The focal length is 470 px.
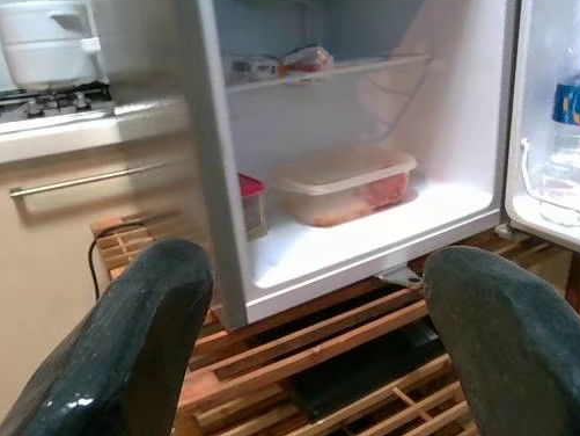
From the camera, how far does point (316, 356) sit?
44.4 centimetres

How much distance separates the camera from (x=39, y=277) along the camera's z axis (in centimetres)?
78.4

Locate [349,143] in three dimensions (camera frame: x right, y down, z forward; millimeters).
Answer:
(90, -112, 707)

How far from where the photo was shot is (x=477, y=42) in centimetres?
56.2

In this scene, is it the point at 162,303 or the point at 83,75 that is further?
the point at 83,75

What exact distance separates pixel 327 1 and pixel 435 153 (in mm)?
329

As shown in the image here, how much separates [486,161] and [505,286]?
1.862 feet

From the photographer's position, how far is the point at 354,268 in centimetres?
52.2

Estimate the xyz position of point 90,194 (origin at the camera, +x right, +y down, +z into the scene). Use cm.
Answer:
(-33.8, -4.0, 78.8)

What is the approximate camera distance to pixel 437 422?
1.914 ft

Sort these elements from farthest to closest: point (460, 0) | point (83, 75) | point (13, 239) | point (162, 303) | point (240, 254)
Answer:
point (83, 75)
point (13, 239)
point (460, 0)
point (240, 254)
point (162, 303)

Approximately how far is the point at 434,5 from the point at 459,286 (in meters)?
0.603

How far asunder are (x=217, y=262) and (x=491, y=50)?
40.4 centimetres

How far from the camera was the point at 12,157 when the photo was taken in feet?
2.309

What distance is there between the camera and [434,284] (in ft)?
0.333

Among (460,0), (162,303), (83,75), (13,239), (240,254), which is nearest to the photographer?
(162,303)

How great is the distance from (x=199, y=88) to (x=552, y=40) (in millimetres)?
339

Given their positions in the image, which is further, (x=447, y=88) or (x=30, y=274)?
(x=30, y=274)

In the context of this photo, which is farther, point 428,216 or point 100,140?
point 100,140

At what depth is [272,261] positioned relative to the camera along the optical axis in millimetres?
529

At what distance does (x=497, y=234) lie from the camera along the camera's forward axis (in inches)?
24.28

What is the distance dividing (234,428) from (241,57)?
45.0 cm

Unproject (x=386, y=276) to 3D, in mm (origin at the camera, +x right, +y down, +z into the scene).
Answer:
(111, 67, 540)
